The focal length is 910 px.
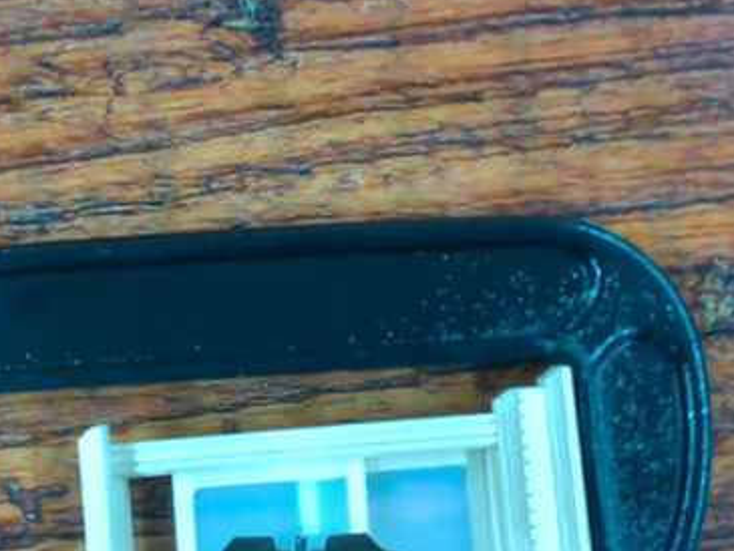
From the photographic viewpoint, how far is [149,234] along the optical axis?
11.41 inches

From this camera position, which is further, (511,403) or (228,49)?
(228,49)

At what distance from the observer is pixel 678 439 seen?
28.0 cm

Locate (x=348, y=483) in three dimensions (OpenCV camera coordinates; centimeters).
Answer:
(-0.6, 6.5, 27.9)

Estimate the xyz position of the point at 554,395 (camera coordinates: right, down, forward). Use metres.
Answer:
(0.055, 0.036, 0.272)

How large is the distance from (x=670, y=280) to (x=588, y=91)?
0.067m

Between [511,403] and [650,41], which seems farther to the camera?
[650,41]

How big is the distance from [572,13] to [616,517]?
16.0 centimetres

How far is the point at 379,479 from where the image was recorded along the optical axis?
0.286m

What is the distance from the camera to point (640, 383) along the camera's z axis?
280 mm

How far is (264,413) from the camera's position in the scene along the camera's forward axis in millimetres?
289

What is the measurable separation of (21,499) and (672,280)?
0.220m

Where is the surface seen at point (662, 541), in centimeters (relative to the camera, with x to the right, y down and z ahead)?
(8.9, 8.0, 27.8)

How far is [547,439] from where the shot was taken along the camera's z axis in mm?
273

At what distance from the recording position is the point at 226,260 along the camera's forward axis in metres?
0.280

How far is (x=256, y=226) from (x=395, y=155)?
5.0 centimetres

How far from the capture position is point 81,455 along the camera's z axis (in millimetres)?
263

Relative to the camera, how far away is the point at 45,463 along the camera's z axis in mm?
283

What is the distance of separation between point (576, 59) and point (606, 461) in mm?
128

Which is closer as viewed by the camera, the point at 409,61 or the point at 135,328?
the point at 135,328

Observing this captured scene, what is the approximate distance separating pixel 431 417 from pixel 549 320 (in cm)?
4.9
